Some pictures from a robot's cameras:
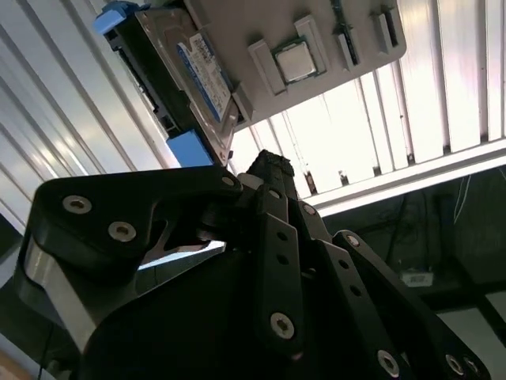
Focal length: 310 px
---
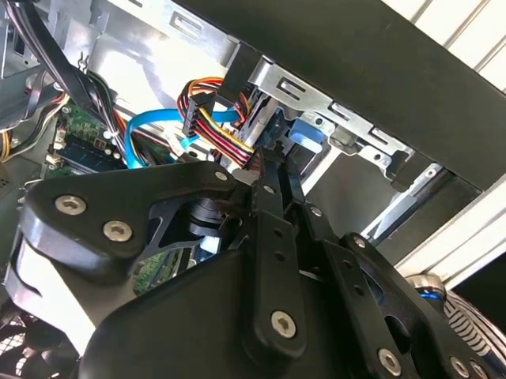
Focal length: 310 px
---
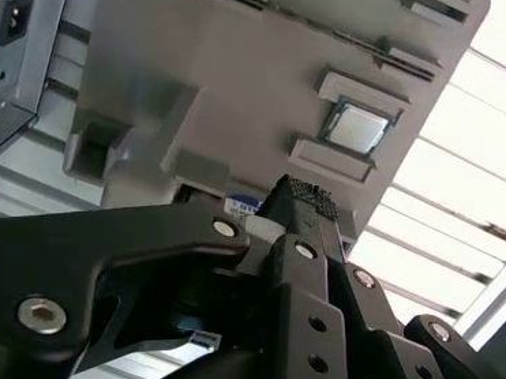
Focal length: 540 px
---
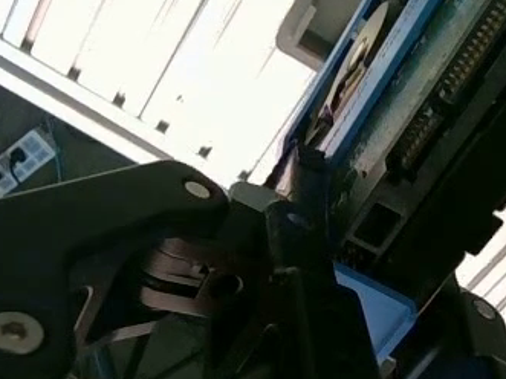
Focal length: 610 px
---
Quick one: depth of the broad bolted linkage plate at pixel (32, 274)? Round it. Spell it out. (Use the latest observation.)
Three inches
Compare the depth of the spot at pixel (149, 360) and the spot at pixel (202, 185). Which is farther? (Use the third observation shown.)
The spot at pixel (149, 360)
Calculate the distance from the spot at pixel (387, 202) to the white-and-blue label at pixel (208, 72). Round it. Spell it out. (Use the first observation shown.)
Fifty inches
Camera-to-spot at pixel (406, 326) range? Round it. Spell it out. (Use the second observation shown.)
Four inches
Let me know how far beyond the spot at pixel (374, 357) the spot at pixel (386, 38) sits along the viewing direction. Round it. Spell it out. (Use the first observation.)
Eight inches
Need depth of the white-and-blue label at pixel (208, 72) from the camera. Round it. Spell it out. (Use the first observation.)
Ten inches
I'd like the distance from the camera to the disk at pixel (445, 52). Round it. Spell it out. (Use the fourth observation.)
Five inches
